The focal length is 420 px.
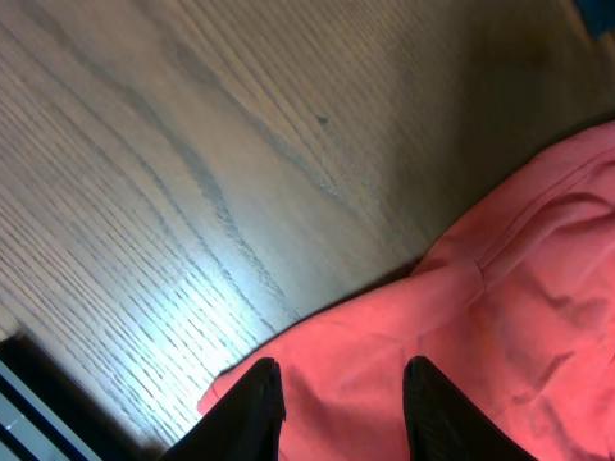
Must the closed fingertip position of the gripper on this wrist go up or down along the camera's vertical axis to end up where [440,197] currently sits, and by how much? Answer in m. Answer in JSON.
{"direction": "up", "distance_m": 0.054}

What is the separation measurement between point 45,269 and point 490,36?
0.308m

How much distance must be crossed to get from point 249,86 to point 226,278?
118mm

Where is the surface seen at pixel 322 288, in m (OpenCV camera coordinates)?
(0.010, 0.036, 0.261)

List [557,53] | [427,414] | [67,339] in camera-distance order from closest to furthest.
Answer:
1. [427,414]
2. [557,53]
3. [67,339]

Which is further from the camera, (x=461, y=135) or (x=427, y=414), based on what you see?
(x=461, y=135)

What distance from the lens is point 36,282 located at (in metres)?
0.267

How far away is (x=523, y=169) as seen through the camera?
0.824ft

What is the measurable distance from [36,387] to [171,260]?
106 millimetres

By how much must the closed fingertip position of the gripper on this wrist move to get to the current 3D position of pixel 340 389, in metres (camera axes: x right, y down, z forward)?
(0.014, 0.068, 0.169)

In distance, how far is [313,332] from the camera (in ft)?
0.856

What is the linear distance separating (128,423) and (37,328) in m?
0.081

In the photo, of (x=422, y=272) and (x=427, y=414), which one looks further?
(x=422, y=272)

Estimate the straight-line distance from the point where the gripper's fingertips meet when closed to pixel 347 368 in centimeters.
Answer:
17.6

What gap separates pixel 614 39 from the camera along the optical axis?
0.244m

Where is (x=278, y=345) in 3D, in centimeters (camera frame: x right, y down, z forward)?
(-1.7, 7.2, 26.3)

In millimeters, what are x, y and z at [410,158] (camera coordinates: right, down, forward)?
(64, -45, 254)

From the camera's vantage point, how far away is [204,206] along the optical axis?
261mm

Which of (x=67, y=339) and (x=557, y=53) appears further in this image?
(x=67, y=339)

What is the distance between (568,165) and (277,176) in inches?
7.24

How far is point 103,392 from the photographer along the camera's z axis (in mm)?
270

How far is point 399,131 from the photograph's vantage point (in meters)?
0.253

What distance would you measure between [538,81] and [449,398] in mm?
248

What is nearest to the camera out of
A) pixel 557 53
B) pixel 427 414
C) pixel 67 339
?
pixel 427 414

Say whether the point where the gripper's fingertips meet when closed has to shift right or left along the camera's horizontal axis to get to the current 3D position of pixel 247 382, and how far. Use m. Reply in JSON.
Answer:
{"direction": "left", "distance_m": 0.019}

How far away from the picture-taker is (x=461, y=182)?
254 millimetres

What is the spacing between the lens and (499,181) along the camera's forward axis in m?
0.253
